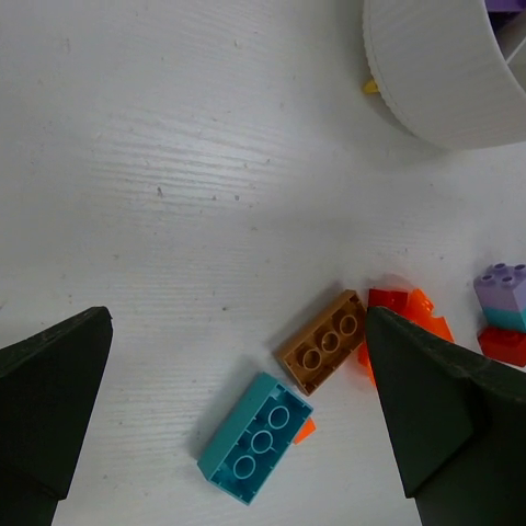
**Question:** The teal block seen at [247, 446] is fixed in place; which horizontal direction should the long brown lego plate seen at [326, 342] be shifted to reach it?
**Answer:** left

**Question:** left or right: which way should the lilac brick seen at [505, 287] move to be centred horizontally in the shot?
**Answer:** left

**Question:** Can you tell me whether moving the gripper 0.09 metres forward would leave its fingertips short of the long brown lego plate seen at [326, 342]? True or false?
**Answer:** false

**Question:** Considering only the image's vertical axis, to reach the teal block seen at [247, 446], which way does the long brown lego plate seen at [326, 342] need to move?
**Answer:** down

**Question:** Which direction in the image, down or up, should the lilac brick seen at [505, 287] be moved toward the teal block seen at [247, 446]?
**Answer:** down

